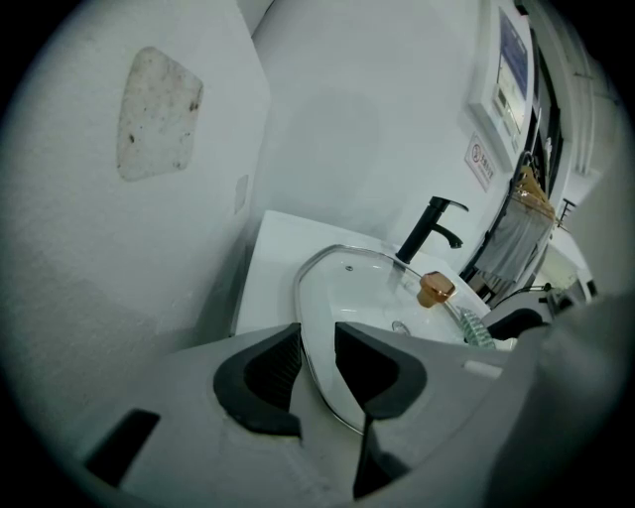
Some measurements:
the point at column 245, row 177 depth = 21.9 cm
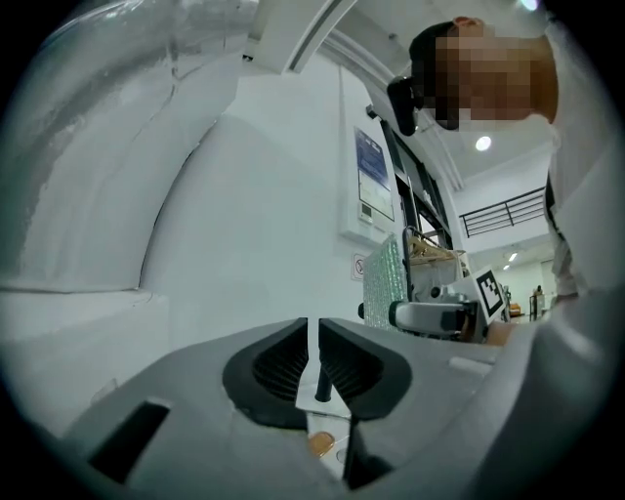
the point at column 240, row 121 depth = 45.0 cm
